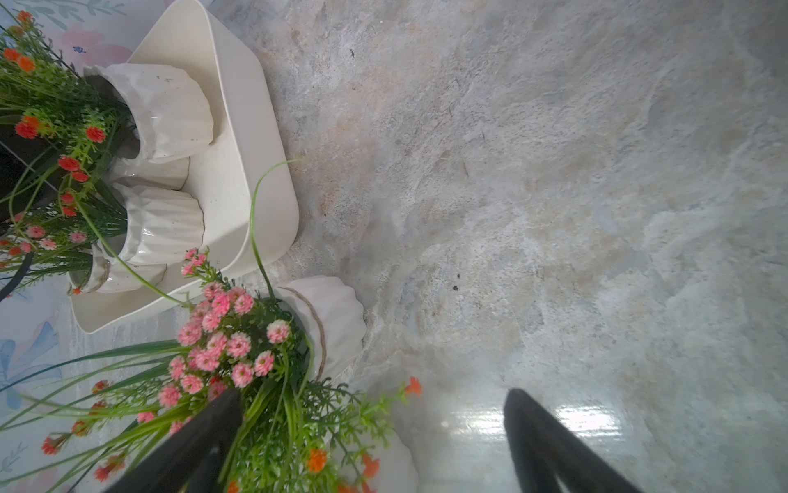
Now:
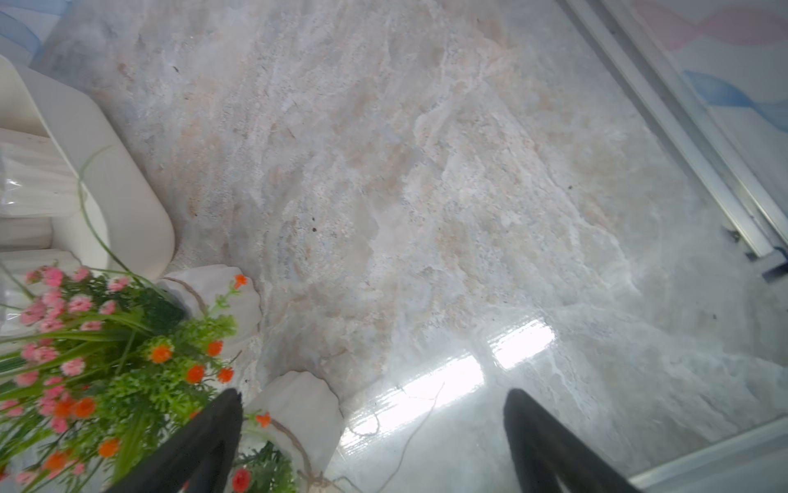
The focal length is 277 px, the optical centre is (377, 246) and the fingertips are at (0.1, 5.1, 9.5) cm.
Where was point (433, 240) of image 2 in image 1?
[617, 373]
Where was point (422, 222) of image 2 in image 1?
[611, 344]
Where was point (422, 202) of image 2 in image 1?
[620, 320]
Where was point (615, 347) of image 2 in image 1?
out of view
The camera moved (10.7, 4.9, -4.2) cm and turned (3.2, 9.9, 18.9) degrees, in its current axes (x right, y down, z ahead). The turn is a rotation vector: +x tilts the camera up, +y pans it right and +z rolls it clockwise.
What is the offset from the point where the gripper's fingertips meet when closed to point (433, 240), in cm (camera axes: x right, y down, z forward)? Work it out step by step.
Same point in image 1: (617, 373)
Lens distortion: small
Corrected for the turn = (617, 373) rotated by (-3.2, -9.9, -18.9) degrees = (573, 305)
Disparity in x = 573 - 433 = 140 px
Pixels from centre = 573 - 377 = 196 px
Depth = (focal length × move right - pixels from centre × move ahead) / disparity = (277 × 10.7 - 196 × (-4.2)) / 140 = (2963.9 - (-823.2)) / 140 = 3787.1 / 140 = 27.1 cm
Right of the camera = (x - centre x) × depth / focal length = (433 - 377) × 27.1 / 277 = 5.5 cm
Down from the camera = (y - centre y) × depth / focal length = (240 - 246) × 27.1 / 277 = -0.6 cm
Offset = (right, down, depth) - fingertips = (5.5, -0.6, 27.1) - (0.1, 5.1, 9.5) = (5.4, -5.7, 17.6) cm
Would the fingertips close on that exact spot? no
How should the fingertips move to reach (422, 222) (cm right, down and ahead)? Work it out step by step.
Same point in image 1: (611, 344)
Lens distortion: small
Corrected for the turn = (611, 344) rotated by (-3.2, -9.9, -18.9) degrees = (560, 283)
Disparity in x = 560 - 422 = 138 px
Pixels from centre = 560 - 377 = 183 px
Depth = (focal length × move right - pixels from centre × move ahead) / disparity = (277 × 10.7 - 183 × (-4.2)) / 138 = (2963.9 - (-768.6)) / 138 = 3732.5 / 138 = 27.0 cm
Right of the camera = (x - centre x) × depth / focal length = (422 - 377) × 27.0 / 277 = 4.4 cm
Down from the camera = (y - centre y) × depth / focal length = (222 - 246) × 27.0 / 277 = -2.3 cm
Offset = (right, down, depth) - fingertips = (4.4, -2.3, 27.0) - (0.1, 5.1, 9.5) = (4.3, -7.4, 17.5) cm
Would the fingertips close on that exact spot? no
